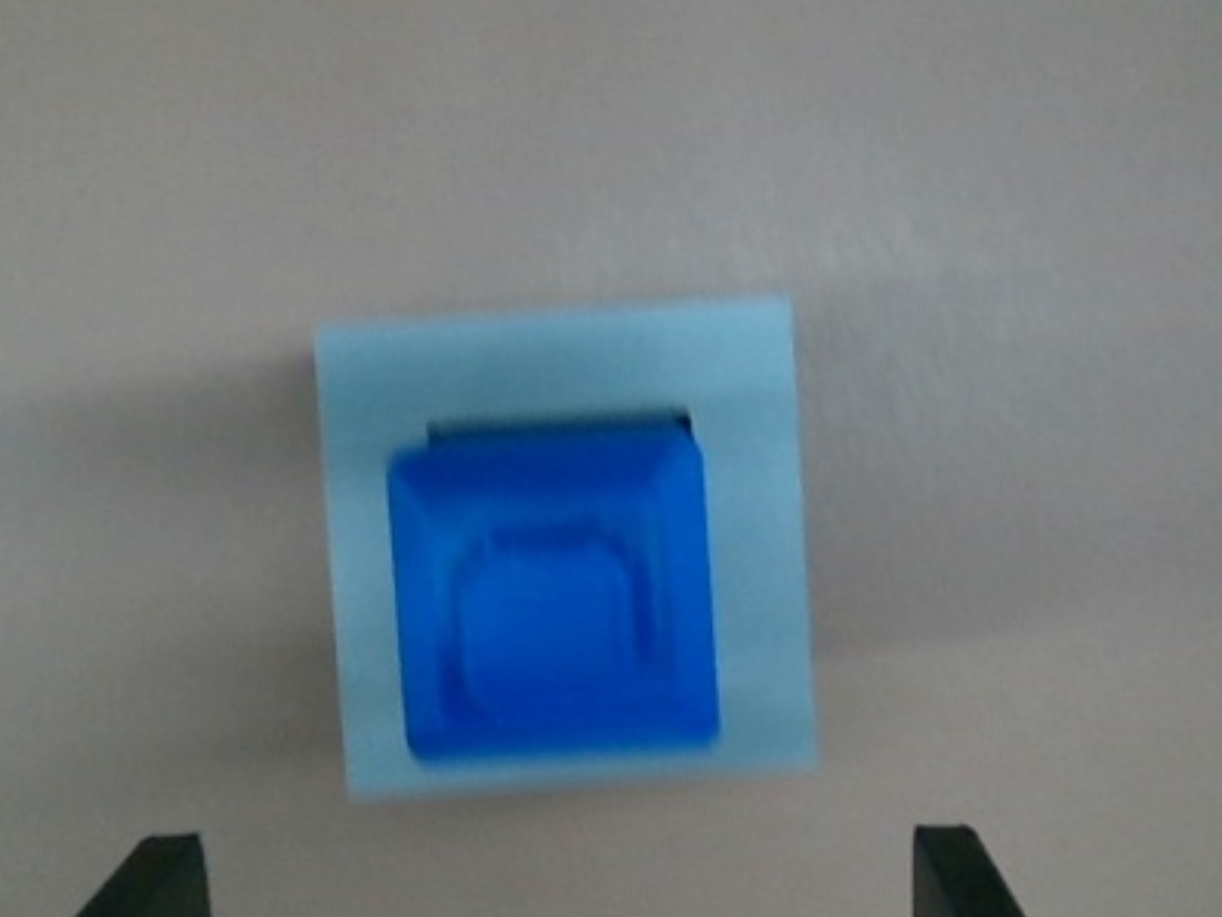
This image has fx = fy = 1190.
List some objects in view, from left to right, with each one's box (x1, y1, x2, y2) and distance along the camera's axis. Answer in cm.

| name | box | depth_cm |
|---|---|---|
| light blue square frame | [315, 296, 818, 797] | 22.5 |
| blue plastic block | [389, 420, 719, 763] | 17.0 |

